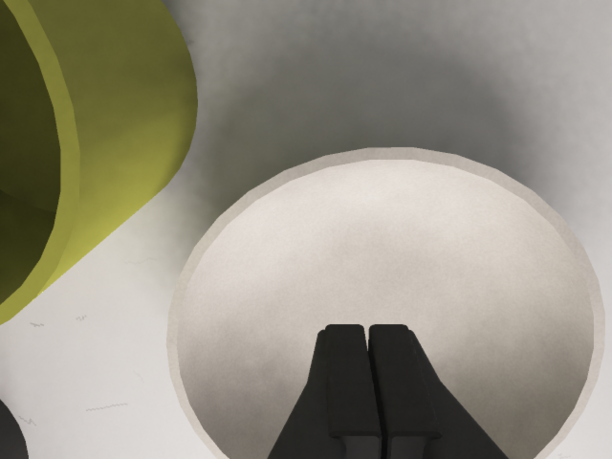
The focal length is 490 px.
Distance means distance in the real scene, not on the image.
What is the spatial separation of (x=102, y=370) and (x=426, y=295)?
120 millimetres

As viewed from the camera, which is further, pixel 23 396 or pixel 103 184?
pixel 23 396

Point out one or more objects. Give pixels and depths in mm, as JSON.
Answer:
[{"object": "bowl", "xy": [388, 264], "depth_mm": 159}, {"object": "mug", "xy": [102, 125], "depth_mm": 84}]

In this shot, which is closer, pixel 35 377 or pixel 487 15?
pixel 487 15

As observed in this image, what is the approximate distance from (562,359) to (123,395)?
152mm

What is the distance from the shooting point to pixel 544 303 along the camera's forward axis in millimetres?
147

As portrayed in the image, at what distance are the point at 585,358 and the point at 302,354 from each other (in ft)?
0.284

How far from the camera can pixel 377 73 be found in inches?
5.61

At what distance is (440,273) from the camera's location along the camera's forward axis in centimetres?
15.9

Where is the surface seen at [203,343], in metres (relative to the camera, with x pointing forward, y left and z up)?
(0.151, 0.032, -0.035)

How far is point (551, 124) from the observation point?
0.479ft

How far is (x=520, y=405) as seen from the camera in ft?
0.515

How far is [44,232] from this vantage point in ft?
0.460

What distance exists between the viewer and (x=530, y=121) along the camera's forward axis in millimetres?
146

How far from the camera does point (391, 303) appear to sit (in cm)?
16.3

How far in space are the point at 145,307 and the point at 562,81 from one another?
150mm

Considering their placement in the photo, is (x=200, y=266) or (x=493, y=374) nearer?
(x=200, y=266)

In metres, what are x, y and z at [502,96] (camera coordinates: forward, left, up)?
(0.144, -0.057, 0.039)
